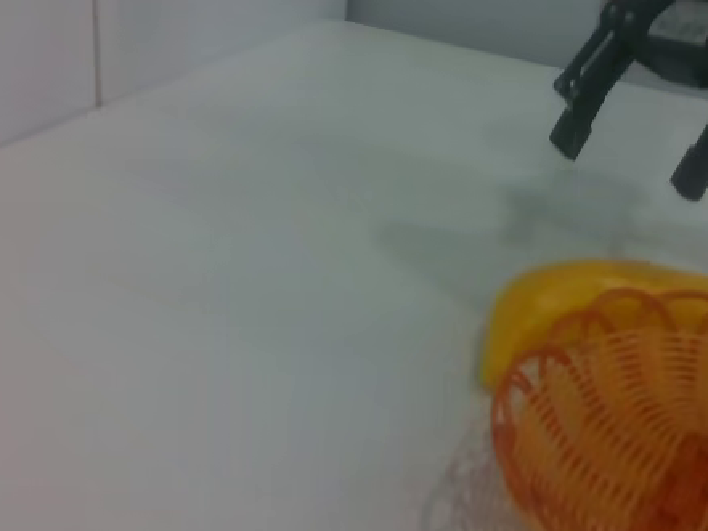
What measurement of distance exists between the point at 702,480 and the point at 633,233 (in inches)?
10.82

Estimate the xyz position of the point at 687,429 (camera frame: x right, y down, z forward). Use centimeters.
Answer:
(12.9, 6.4, 37.9)

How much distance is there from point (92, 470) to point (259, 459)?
6.3 centimetres

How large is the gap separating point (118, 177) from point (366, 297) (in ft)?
0.655

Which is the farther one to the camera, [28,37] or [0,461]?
[28,37]

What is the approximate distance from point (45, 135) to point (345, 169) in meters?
0.201

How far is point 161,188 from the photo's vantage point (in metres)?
0.604

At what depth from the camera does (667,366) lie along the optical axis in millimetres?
393

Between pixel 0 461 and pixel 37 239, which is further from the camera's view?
pixel 37 239

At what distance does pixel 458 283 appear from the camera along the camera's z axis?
1.741 ft

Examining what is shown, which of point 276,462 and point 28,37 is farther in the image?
point 28,37

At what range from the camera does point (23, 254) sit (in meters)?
0.516

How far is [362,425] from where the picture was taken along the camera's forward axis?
1.354 feet

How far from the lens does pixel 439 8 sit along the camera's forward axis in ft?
3.304

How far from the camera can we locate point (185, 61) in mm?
799

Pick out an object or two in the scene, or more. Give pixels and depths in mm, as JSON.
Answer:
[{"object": "basket", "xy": [699, 456], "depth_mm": 368}]

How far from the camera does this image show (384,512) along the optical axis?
367 millimetres

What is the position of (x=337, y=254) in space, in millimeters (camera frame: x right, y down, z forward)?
(-9, -6, 548)
